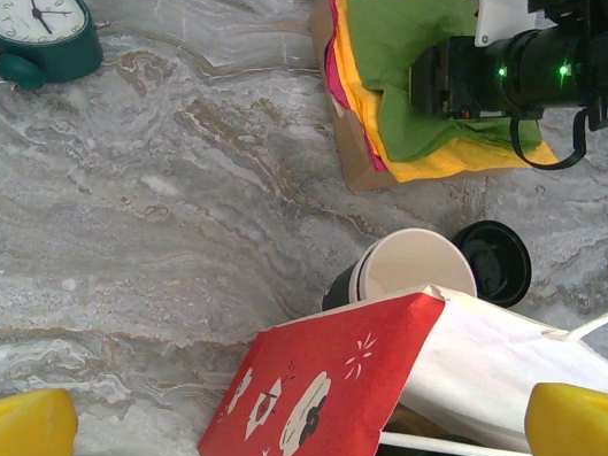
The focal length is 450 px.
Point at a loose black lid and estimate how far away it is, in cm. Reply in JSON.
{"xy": [493, 262], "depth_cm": 47.2}
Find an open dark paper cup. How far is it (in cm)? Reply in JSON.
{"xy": [415, 270], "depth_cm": 32.6}
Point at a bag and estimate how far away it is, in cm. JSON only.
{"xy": [322, 402], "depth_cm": 18.7}
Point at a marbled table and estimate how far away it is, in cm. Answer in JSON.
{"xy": [148, 229], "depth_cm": 39.8}
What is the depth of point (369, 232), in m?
0.458
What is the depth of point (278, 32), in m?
0.488
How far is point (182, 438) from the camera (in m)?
0.364
